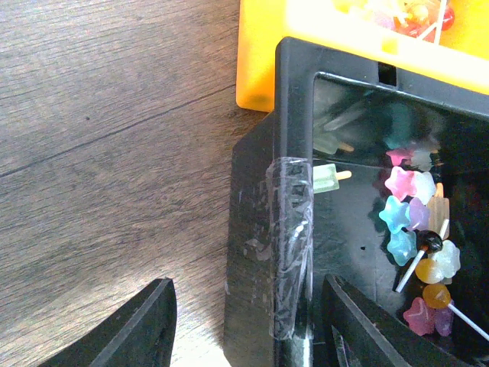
Input: What depth does the camera see the black bin at (379, 107) at? Roughly is fine.
Output: 101 mm
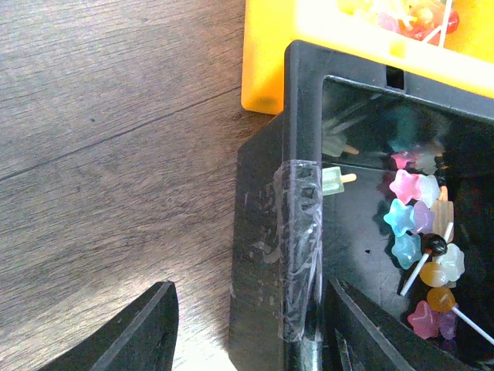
Input: What depth does the camera see the black bin at (299, 239) at? Roughly is fine.
Output: 73 mm
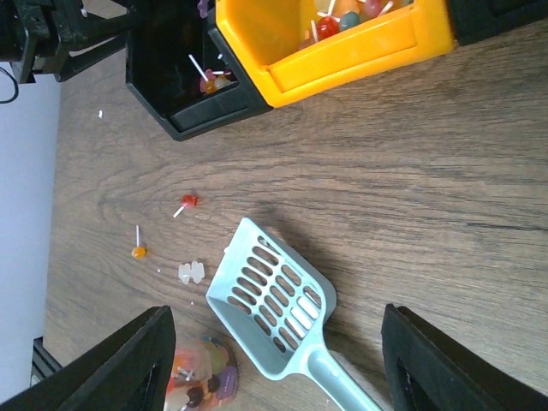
Input: What depth does the camera see the scoop at (272, 300) at? Roughly is fine.
Output: 273 mm
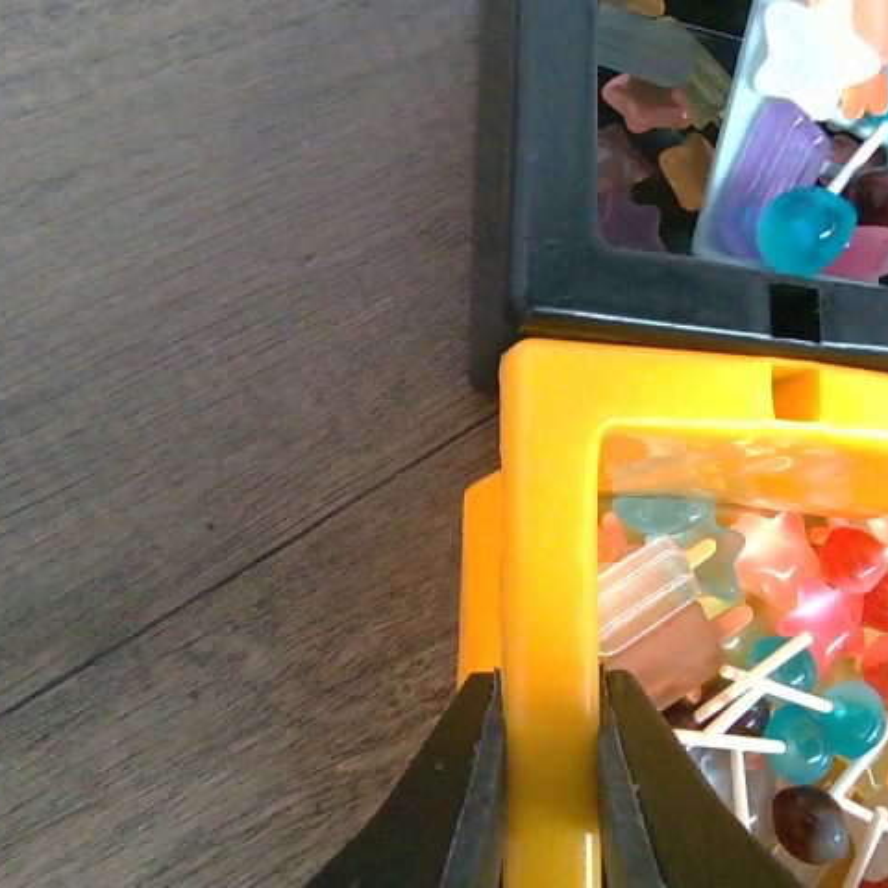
Input: What depth does the camera see the back black bin at (548, 278) at? Roughly is fine.
Output: 84 mm
